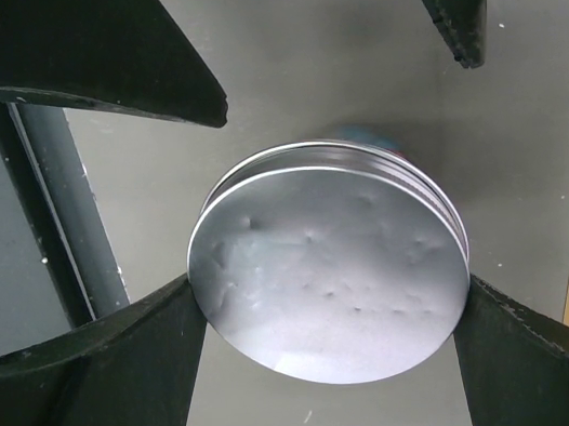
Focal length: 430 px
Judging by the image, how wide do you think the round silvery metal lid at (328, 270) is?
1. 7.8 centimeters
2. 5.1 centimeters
1. 7.8 centimeters
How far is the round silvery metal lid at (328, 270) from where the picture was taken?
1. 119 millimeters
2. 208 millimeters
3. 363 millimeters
1. 119 millimeters
